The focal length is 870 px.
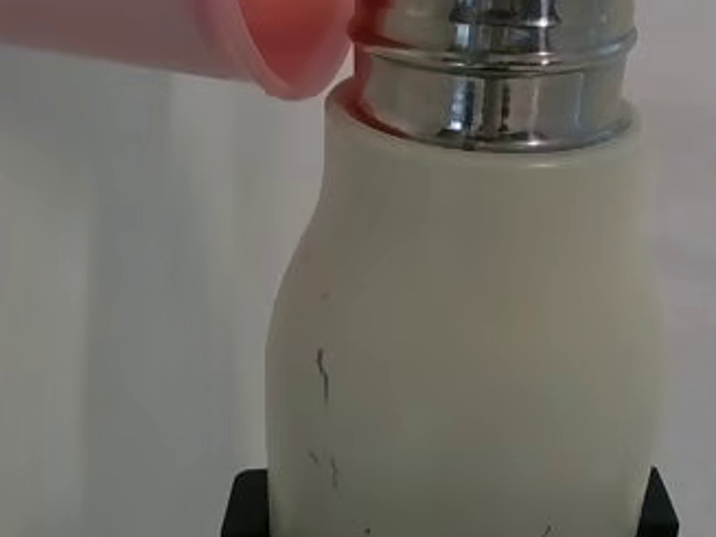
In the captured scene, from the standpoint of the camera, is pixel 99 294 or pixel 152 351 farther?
pixel 152 351

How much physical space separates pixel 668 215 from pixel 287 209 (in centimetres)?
19.2

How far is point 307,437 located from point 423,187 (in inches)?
1.80

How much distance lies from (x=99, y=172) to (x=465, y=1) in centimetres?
14.7

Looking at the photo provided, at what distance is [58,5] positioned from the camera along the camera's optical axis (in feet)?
0.411

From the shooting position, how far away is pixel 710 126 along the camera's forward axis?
409 mm

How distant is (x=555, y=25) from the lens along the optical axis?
0.359ft

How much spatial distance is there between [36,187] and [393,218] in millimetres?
119

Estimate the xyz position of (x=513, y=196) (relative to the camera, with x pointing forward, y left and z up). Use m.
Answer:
(0.115, -0.021, 0.010)

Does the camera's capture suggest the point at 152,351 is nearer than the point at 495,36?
No

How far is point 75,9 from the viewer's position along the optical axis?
0.409ft

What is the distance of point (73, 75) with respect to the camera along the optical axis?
216 mm

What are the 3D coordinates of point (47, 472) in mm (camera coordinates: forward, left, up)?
(225, 78, -51)

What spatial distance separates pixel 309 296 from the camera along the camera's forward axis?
0.133 m

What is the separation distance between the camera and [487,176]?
0.374 feet

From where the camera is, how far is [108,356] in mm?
244

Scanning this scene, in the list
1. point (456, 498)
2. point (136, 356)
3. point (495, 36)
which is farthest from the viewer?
point (136, 356)

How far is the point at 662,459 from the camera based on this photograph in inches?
16.52

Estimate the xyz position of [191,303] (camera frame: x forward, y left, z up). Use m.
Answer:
(0.286, 0.054, -0.011)

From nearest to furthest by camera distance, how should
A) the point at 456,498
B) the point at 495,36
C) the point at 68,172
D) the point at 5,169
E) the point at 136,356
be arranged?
the point at 495,36, the point at 456,498, the point at 5,169, the point at 68,172, the point at 136,356

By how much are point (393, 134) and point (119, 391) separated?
0.160m

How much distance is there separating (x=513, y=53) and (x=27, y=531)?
0.577ft
